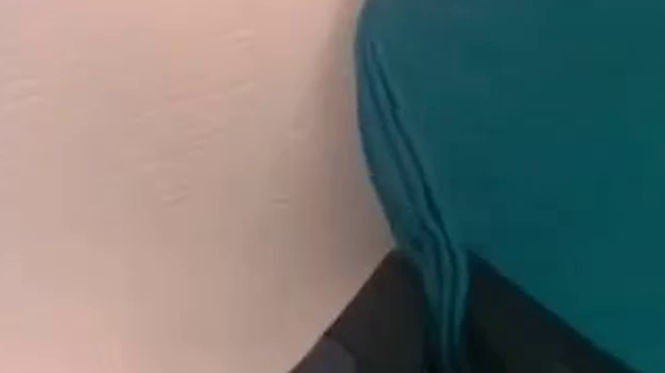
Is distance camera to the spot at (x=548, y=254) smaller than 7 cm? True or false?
false
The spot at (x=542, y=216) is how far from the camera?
Close to 11.4 cm.
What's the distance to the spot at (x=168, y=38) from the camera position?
It's 9.7 cm away.
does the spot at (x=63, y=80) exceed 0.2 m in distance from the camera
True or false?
false
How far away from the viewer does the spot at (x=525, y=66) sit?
Roughly 11.0 cm from the viewpoint.
